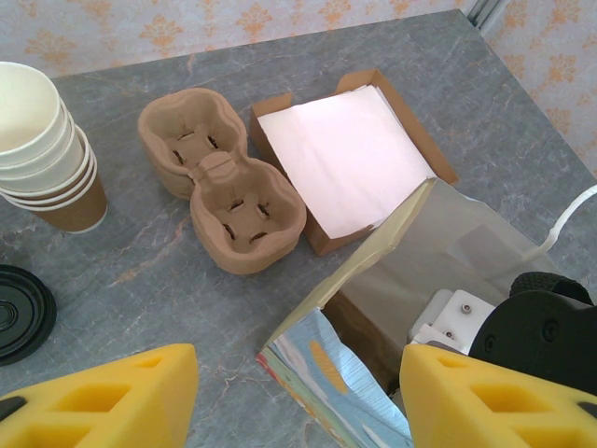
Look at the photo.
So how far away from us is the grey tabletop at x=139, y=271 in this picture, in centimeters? 41.9
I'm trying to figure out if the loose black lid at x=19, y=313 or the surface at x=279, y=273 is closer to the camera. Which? loose black lid at x=19, y=313
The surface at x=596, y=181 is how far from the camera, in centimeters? 60.2
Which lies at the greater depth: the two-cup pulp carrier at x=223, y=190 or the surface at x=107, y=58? surface at x=107, y=58
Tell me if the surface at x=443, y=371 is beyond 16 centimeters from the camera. No
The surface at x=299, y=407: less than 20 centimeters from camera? No
